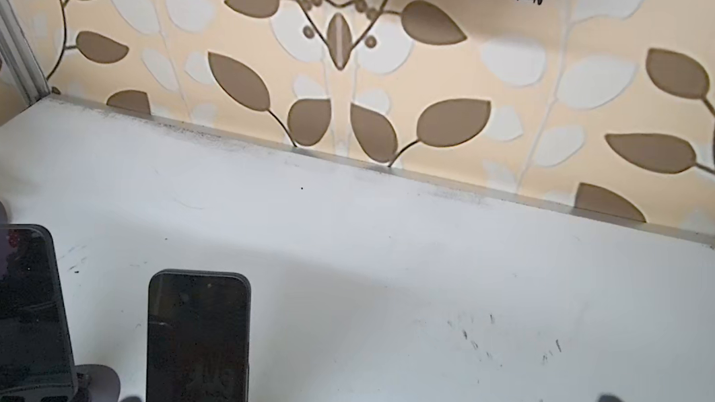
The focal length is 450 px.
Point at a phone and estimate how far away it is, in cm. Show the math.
Pixel: (198, 305)
Edges: (146, 377), (247, 380)
Apparent size = √((247 − 146)² + (380 − 377)²) = 101 px
Real size ≈ 7.1 cm
Distance from the camera = focal length × real size ÷ apparent size = 450 × 7.1 ÷ 101 = 31.6 cm
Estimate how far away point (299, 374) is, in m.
0.45
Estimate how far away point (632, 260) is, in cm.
56.7
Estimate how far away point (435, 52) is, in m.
0.59
